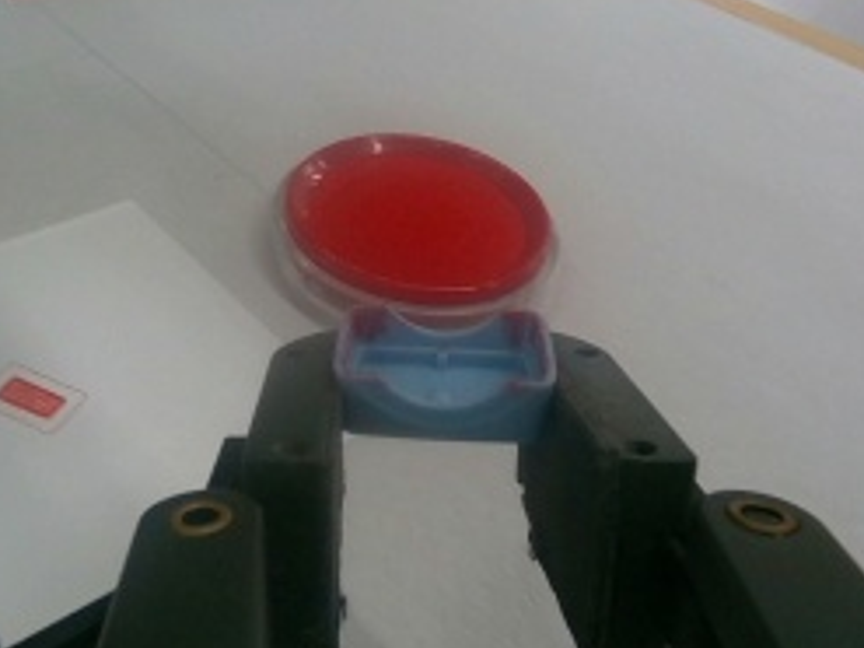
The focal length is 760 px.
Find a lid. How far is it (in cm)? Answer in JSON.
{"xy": [414, 222], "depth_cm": 21.2}
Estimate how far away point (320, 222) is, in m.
0.206
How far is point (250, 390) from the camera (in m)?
0.179
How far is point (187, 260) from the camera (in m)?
0.209
